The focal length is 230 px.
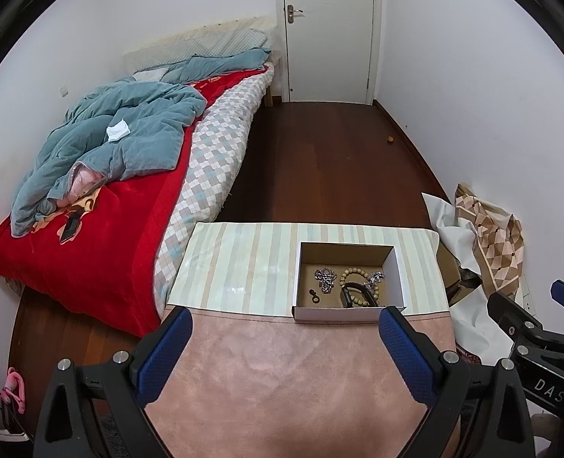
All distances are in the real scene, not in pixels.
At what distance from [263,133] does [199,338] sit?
161.9cm

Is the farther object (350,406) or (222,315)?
(222,315)

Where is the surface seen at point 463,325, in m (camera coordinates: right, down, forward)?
(0.650, 0.333, 0.586)

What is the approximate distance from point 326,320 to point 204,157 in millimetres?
581

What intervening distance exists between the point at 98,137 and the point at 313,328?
1041mm

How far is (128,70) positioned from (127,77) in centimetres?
45.3

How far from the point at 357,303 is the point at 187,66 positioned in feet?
6.990

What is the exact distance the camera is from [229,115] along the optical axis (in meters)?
0.872

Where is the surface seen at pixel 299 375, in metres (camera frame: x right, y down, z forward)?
(0.027, 0.236, 0.320)

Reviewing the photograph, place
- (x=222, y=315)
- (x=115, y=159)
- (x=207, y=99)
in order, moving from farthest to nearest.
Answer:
1. (x=207, y=99)
2. (x=115, y=159)
3. (x=222, y=315)

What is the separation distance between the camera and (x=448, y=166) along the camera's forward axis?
1.035 meters

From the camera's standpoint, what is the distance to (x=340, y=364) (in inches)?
12.90

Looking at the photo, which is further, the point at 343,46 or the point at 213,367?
the point at 343,46

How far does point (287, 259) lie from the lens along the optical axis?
1.520ft

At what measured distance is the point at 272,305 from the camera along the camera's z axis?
40.4cm

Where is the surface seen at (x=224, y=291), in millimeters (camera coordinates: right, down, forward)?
(-111, 119, 423)

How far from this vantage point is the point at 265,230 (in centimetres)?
51.4

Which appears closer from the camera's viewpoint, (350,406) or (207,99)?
(350,406)

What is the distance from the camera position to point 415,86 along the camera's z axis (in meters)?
1.204

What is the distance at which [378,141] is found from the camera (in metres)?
1.583

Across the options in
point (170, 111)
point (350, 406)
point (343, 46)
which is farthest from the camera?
point (343, 46)

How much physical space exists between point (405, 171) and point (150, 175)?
1.430m

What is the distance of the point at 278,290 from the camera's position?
1.384 feet
